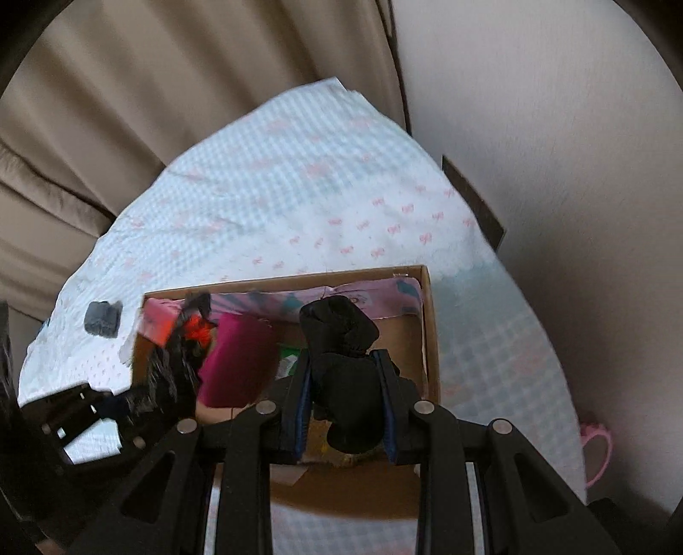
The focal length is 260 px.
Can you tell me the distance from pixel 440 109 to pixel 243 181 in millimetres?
424

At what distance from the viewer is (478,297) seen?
0.24 m

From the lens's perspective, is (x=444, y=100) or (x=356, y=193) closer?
(x=356, y=193)

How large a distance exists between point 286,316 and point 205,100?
614 mm

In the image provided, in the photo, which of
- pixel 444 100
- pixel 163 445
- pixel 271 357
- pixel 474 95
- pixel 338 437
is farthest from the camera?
pixel 444 100

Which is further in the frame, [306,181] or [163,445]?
[306,181]

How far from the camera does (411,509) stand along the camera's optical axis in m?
0.11

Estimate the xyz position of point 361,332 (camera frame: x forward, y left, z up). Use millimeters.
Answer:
(123, -9, -19)

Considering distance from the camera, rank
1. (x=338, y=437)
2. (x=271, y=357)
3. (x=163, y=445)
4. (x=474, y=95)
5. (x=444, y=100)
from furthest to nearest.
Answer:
(x=444, y=100)
(x=474, y=95)
(x=271, y=357)
(x=338, y=437)
(x=163, y=445)

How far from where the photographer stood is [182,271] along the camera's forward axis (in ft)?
1.25

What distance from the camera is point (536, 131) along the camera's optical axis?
219mm

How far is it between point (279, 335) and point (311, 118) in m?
0.39

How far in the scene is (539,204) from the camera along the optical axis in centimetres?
28.9

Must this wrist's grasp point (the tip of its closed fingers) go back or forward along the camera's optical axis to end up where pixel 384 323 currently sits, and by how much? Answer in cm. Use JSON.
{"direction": "forward", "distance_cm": 11.2}

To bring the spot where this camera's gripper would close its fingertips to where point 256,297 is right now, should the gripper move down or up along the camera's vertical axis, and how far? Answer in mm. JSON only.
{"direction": "up", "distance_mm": 31}

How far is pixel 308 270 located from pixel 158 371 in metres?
0.20

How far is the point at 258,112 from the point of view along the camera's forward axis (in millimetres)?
425

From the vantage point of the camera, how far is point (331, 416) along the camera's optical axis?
0.10m

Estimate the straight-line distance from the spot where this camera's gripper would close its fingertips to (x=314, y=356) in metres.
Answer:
0.02

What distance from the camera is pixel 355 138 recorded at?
36.5 cm

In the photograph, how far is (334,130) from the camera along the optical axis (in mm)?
382

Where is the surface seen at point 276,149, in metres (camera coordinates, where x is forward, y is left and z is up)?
(0.401, 0.113, 0.247)

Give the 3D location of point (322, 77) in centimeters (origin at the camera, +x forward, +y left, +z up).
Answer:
(51.6, 4.8, 55.8)

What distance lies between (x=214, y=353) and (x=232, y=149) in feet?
1.32

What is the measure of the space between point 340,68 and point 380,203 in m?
0.51

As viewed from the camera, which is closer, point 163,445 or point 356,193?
point 163,445

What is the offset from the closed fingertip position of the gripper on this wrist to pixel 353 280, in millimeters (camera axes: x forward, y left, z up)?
(48, -7, 44)
